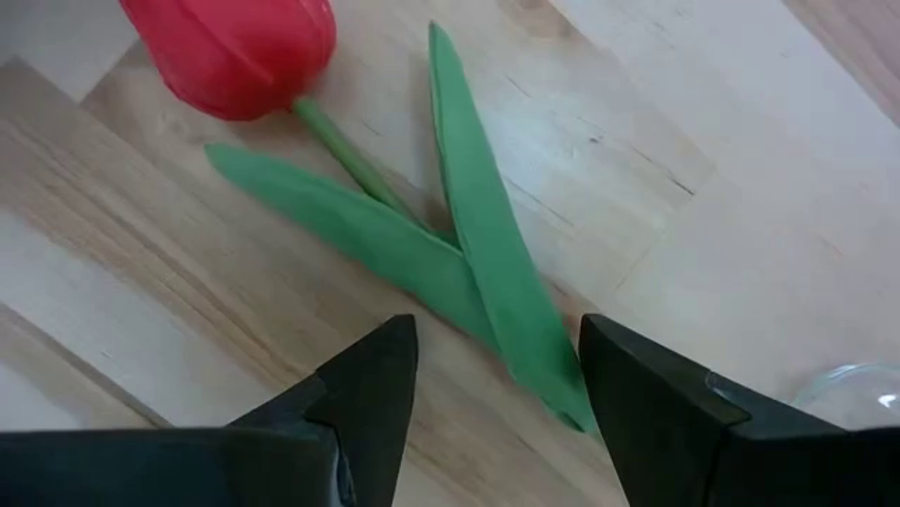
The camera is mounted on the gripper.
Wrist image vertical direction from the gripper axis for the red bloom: up
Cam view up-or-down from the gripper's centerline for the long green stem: up
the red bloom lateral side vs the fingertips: left
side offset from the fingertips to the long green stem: 4 centimeters left
